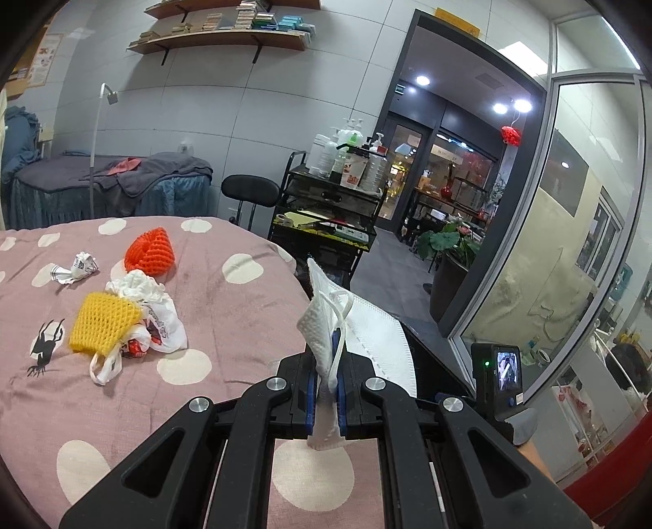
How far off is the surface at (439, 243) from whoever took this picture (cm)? 198 cm
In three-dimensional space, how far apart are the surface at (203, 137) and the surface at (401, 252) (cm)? 310 cm
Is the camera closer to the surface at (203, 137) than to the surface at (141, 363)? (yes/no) no
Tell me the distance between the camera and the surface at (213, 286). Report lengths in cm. 35 cm
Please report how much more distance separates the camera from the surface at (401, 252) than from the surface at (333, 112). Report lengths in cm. 253 cm
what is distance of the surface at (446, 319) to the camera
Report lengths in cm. 170 cm
